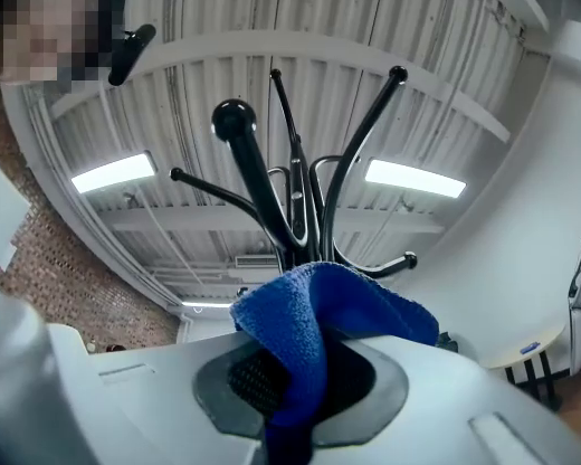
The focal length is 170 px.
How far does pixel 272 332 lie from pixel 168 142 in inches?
86.39

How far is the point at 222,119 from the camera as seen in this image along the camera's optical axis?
0.220 ft

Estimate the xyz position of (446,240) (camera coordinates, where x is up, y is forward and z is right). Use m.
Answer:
(-0.119, 2.105, 2.531)

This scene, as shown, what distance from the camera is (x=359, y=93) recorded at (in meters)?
1.212

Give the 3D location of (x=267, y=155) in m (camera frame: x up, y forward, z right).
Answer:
(0.801, 1.696, -0.248)

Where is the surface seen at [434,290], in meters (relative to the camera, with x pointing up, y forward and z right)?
(-1.016, 2.288, 2.523)

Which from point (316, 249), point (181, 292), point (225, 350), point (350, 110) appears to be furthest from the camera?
point (181, 292)

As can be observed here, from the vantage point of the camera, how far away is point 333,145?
160.8 cm

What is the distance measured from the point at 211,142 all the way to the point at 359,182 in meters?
1.723

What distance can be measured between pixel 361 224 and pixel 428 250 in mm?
1656

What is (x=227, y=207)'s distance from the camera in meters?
2.148

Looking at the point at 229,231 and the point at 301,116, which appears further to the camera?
the point at 229,231

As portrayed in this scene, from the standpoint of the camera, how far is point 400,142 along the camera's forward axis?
151.6 cm

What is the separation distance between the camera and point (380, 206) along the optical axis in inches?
87.70

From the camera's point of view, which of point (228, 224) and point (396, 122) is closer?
point (396, 122)

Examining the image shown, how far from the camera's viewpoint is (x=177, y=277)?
3.058 meters

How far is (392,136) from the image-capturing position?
58.47 inches

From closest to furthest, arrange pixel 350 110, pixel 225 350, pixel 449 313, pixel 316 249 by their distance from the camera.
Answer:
pixel 225 350 < pixel 316 249 < pixel 350 110 < pixel 449 313

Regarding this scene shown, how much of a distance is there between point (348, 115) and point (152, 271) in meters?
4.038

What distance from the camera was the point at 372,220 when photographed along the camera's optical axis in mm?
2157

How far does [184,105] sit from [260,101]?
2.416 feet

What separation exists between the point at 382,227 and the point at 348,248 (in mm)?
957

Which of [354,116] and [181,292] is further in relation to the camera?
[181,292]
